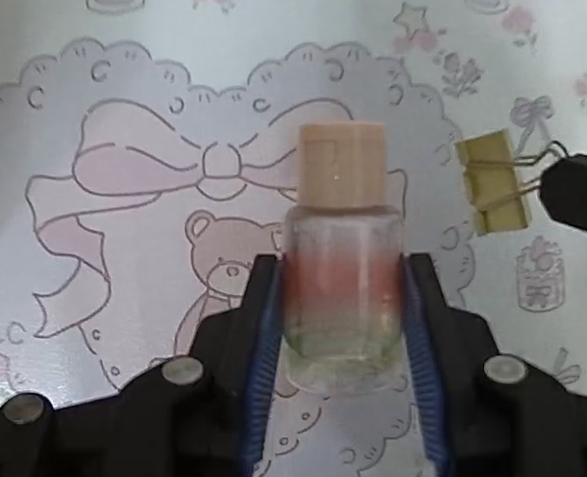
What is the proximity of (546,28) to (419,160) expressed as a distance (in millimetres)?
116

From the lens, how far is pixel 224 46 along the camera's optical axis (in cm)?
22.1

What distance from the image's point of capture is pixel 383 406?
0.234 m

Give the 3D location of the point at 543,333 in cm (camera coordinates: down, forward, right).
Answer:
(5.4, 25.2, 12.6)

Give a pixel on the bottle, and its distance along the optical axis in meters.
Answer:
(342, 251), 0.120 meters

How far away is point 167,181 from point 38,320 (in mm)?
82

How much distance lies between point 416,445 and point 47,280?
0.179 m

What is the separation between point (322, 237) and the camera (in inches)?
4.74

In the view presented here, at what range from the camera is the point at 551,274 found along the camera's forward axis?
254 mm

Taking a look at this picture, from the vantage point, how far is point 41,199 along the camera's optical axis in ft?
0.672

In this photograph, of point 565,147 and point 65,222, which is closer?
point 65,222

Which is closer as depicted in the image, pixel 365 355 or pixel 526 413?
pixel 526 413

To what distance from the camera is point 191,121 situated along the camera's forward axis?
8.58 inches

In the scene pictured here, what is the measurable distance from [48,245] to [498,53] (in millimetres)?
236

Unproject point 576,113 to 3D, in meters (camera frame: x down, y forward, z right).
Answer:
(-0.065, 0.259, 0.157)

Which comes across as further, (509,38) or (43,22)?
(509,38)

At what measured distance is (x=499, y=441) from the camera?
0.073m

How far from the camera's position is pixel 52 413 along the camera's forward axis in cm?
7.8
